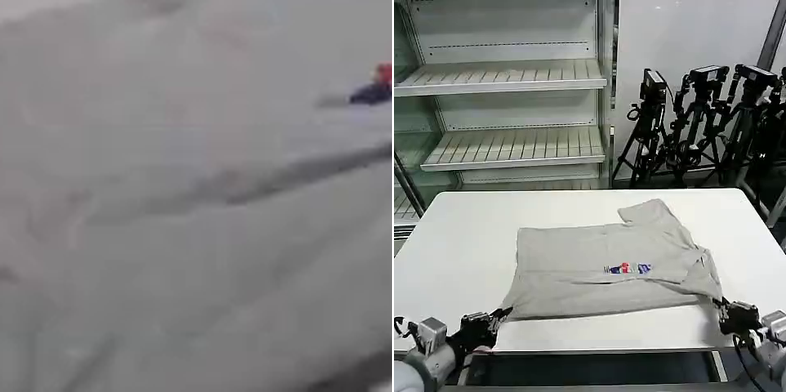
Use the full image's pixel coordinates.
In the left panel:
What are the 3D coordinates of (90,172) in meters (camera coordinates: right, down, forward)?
(-0.047, -0.011, 0.375)

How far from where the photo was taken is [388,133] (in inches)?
16.81

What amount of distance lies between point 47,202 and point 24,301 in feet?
0.22

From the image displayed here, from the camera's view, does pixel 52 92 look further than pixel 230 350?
Yes

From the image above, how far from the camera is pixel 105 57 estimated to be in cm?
48.0

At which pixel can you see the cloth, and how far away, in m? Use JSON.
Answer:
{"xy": [26, 334], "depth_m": 0.275}

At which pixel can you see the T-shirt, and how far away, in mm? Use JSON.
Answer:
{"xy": [217, 172], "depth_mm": 379}

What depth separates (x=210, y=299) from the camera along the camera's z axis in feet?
1.01

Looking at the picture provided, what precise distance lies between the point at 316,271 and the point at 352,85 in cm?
17.3

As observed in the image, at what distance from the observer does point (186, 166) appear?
38.4 cm

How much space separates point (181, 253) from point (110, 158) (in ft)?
0.25

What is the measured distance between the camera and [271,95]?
0.46 meters

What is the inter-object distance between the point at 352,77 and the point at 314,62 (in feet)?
0.08

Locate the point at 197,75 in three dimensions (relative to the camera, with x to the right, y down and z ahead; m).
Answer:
(-0.002, -0.065, 0.474)

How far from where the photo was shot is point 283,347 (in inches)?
11.65

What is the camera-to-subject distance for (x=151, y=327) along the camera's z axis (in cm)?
29.1

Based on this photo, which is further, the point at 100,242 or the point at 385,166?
the point at 385,166

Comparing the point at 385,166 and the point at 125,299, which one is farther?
the point at 385,166

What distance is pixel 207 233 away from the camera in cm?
34.1
